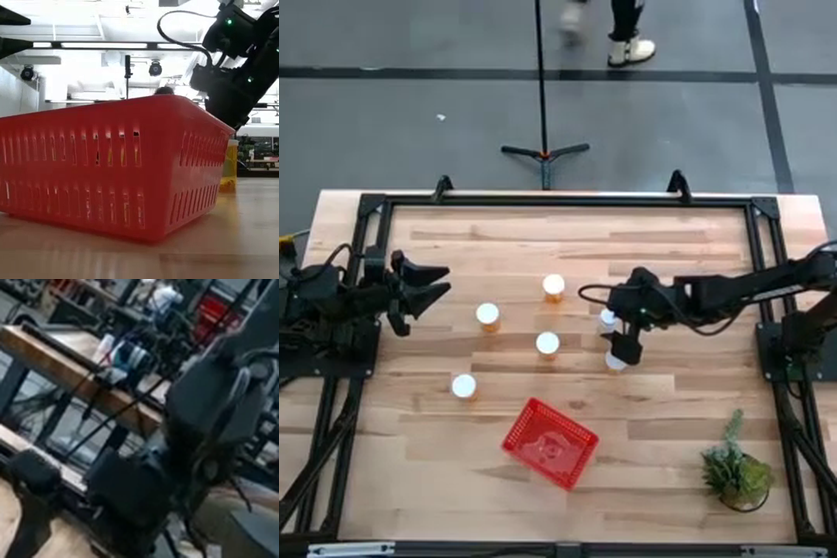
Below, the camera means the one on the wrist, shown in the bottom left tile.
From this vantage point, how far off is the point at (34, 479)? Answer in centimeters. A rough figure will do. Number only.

46

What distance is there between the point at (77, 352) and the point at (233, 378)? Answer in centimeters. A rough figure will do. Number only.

173

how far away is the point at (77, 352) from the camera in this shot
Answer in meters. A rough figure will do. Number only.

2.13

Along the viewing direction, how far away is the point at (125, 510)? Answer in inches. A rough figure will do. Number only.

16

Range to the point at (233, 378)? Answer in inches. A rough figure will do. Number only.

17

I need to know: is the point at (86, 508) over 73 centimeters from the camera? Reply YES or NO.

NO

